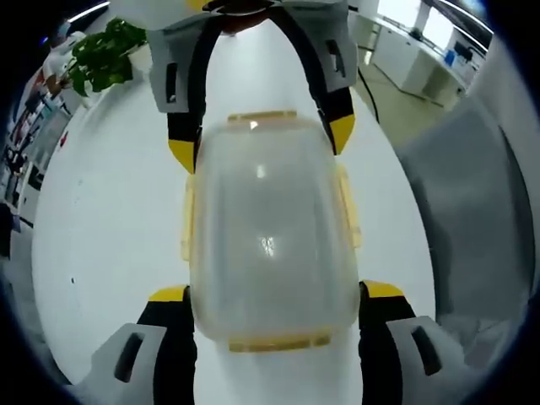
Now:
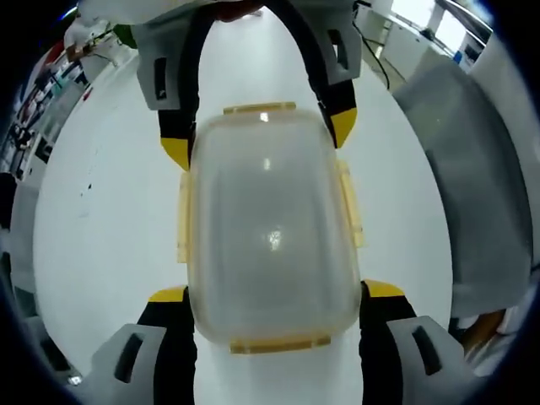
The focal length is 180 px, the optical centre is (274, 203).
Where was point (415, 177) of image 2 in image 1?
[407, 288]
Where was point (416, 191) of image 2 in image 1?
hidden
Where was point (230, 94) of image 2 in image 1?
[174, 192]
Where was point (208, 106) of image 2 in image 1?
[152, 214]
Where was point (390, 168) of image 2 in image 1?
hidden
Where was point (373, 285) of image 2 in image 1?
on the gripper
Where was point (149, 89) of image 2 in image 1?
on the gripper
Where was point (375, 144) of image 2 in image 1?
[361, 262]
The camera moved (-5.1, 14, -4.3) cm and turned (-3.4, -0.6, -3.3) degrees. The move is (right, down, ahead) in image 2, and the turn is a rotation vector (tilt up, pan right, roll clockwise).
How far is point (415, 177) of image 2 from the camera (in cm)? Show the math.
In image 1: (407, 288)
Lens distortion: too large to triangulate
Estimated depth ≈ 20.0 cm
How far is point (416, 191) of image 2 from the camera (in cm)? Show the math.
In image 1: hidden, so can't triangulate
Estimated depth ≈ 19.3 cm
